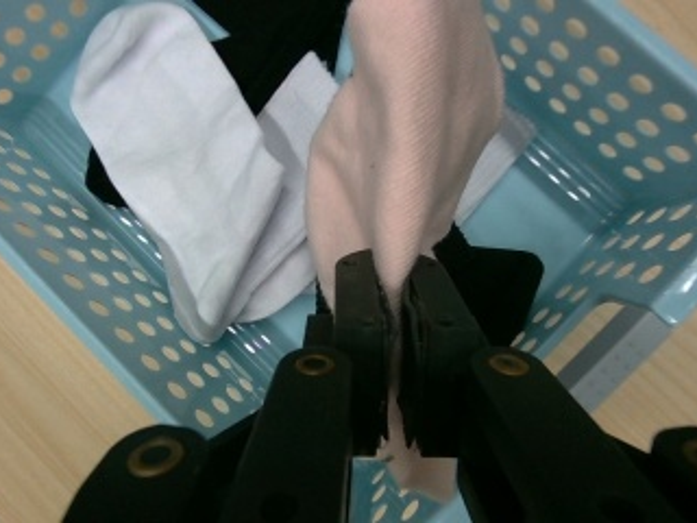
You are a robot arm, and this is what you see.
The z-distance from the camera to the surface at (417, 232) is 9.4 centimeters.
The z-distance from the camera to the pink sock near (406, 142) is 8.6 centimeters.
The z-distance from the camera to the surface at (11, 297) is 26.1 centimeters.
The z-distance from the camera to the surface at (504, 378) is 6.8 centimeters.
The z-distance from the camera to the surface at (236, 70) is 23.7 centimeters.
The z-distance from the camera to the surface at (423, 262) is 10.4 centimeters.
